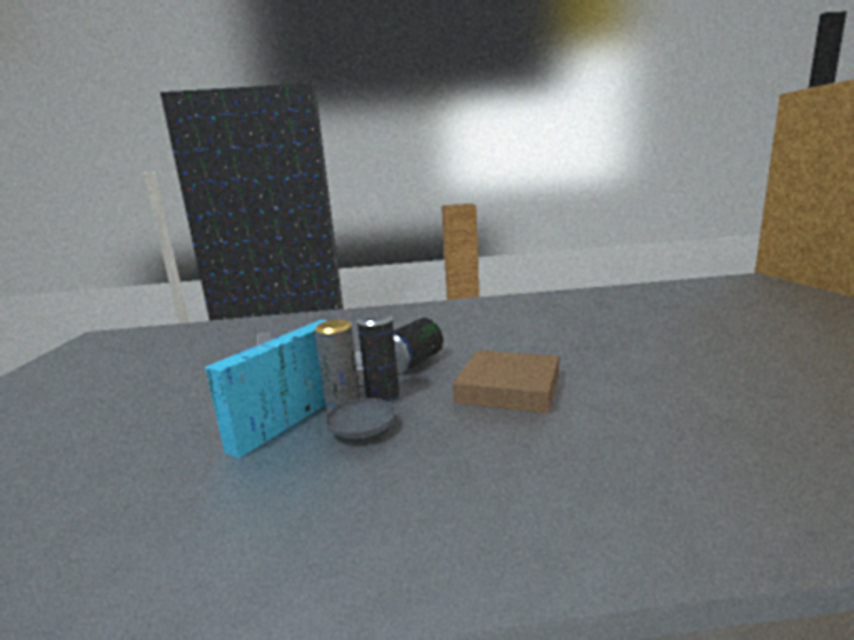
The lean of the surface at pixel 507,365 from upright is 90°.
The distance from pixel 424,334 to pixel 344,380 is 20 cm.
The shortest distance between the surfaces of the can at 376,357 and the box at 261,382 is 4 cm.
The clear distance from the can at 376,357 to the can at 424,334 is 5 cm.
